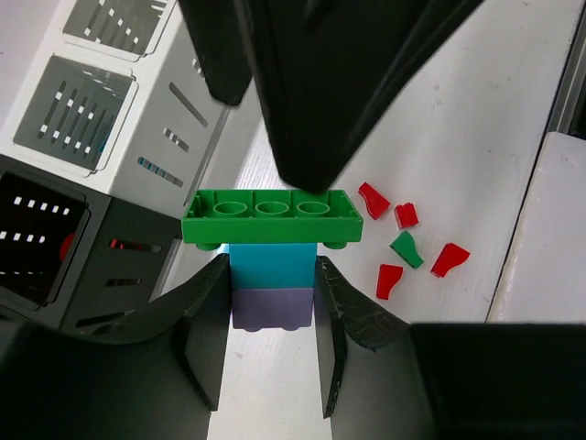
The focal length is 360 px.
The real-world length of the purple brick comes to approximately 3.1 cm.
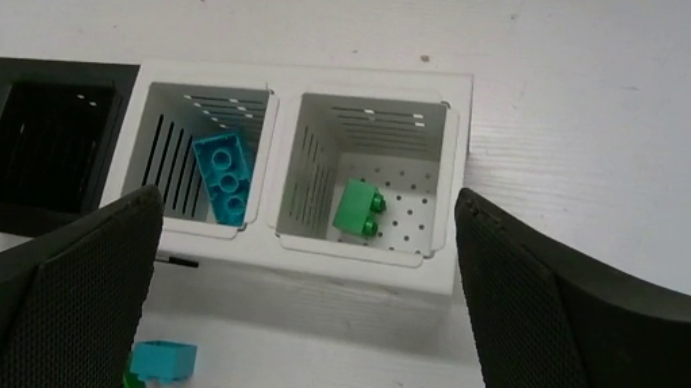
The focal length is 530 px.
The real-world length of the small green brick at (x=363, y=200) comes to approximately 3.2 cm.
